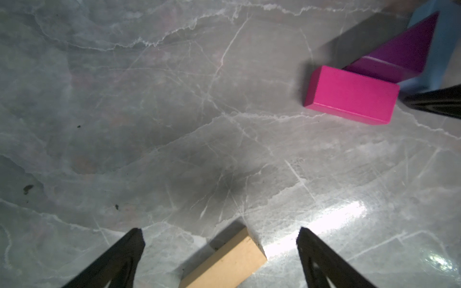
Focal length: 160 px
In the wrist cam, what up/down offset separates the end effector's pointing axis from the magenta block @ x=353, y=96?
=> up 2.5 inches
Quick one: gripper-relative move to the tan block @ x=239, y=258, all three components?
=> right 0.5 inches, down 1.9 inches and forward 0.6 inches
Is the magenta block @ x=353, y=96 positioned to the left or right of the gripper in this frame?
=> right
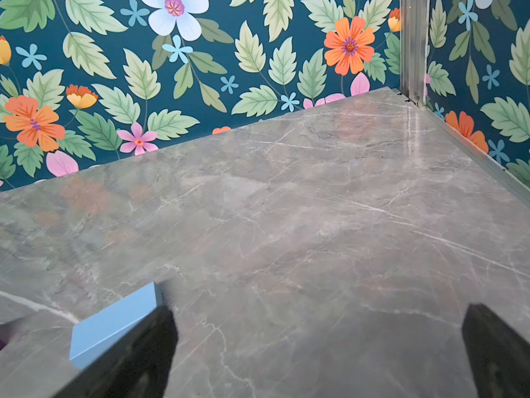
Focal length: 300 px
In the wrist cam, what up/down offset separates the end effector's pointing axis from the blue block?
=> down 4.9 inches
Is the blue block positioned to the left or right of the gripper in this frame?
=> left
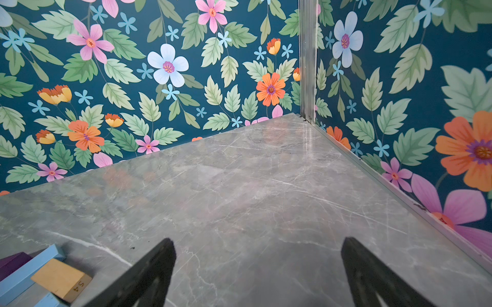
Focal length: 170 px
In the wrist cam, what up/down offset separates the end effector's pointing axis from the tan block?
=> down 5.6 inches
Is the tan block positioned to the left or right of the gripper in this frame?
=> left
